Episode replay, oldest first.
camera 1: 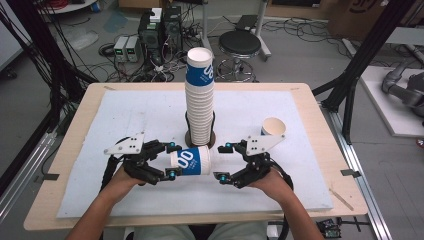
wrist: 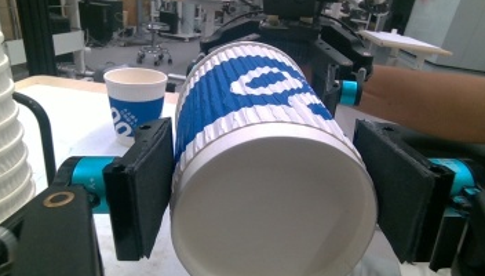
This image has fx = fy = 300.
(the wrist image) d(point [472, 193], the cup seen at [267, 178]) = 4.8 centimeters
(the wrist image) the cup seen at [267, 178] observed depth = 7.4 centimeters
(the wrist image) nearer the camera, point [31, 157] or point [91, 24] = Point [31, 157]
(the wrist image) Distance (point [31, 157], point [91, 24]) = 385.8 centimeters
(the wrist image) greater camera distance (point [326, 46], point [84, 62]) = Point [84, 62]
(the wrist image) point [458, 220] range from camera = 6.8 centimeters
